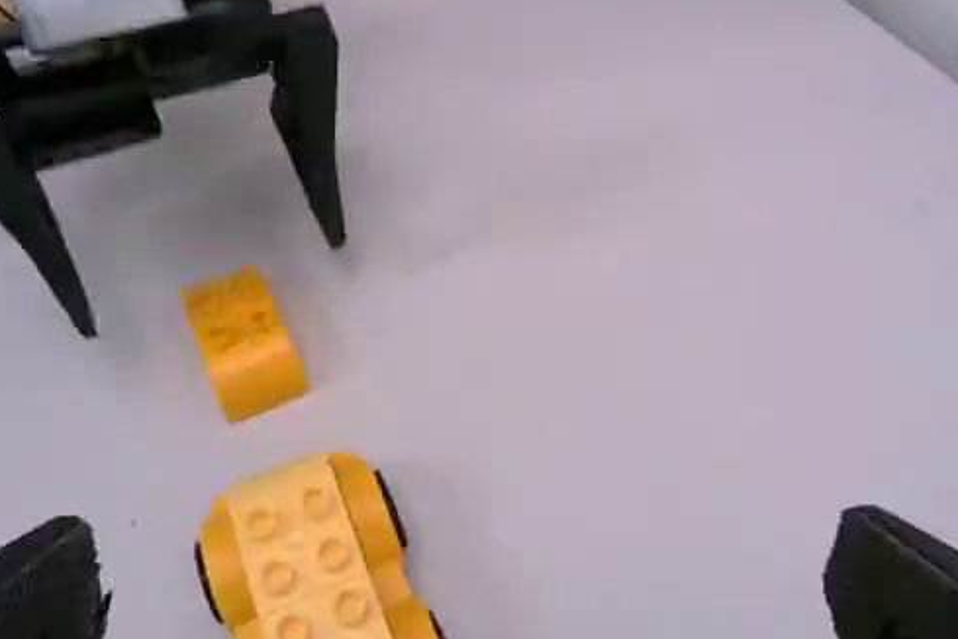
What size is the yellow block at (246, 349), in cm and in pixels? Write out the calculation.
True size: about 5.4 cm
Edges: (216, 278), (271, 406)
Size in the image = sqrt((271 - 216)^2 + (406 - 278)^2) = 139 px
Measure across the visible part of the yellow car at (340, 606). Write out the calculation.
True size: about 5.2 cm
Edges: (234, 633), (411, 589)
Size in the image = sqrt((411 - 234)^2 + (633 - 589)^2) = 182 px
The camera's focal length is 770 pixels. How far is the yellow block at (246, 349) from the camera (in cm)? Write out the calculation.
Depth = focal length * true size / size in the image = 770 * 5.4 / 139 = 29.9 cm
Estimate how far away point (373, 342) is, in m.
0.305
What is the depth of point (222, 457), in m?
0.275
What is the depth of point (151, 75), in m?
0.262
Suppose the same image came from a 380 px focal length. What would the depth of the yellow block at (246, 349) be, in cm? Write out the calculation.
Depth = focal length * true size / size in the image = 380 * 5.4 / 139 = 14.8 cm
